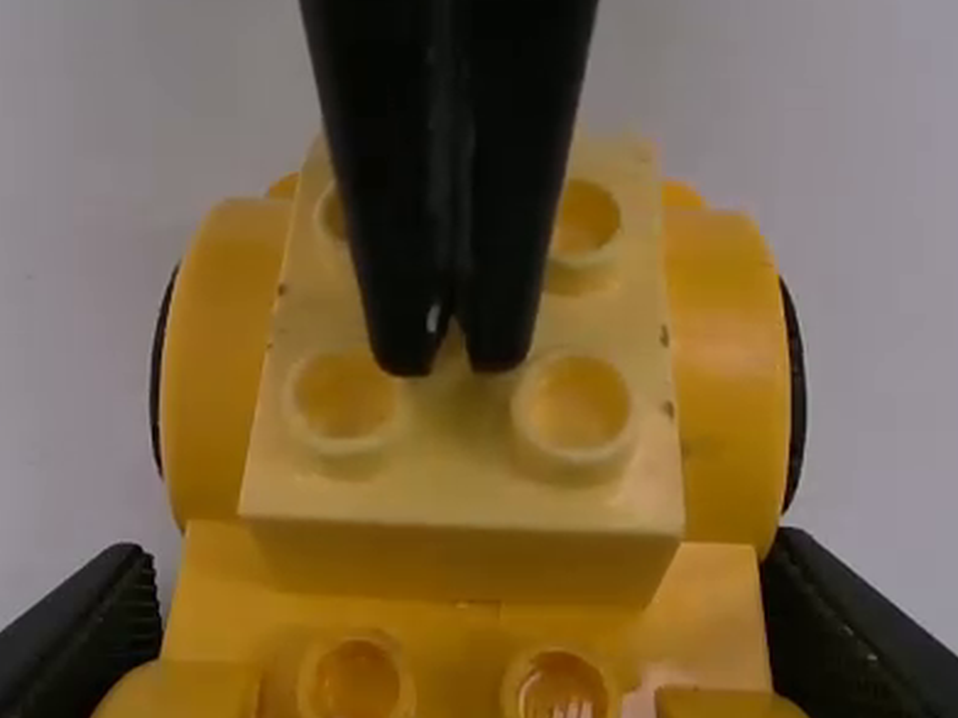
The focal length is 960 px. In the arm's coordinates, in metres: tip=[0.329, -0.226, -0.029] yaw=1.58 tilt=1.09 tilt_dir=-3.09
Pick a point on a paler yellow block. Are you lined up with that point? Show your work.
Paler yellow block: at (464, 469)
Where the gripper would land, going straight down: (452, 591)
Offset right in the picture ≈ 0.003 m
Offset up in the picture ≈ -0.001 m
Picture right, in the arm's axes = (cos(yaw), sin(yaw)) = (cos(1.58), sin(1.58)) = (-0.009, 1.000)
Picture up, in the arm's axes = (-sin(yaw), cos(yaw)) = (-1.000, -0.009)
Move = offset right × picture right + offset up × picture up = 0.003 × (-0.009, 1.000) + (-0.001) × (-1.000, -0.009) = (0.001, 0.003) m
New position = tip + move = (0.329, -0.226) + (0.001, 0.003) = (0.330, -0.223) m
Length of the move = √(0.001² + 0.003²) = 0.003 m
Lined up (within 0.02 m)? 0.003 < 0.02, so yes
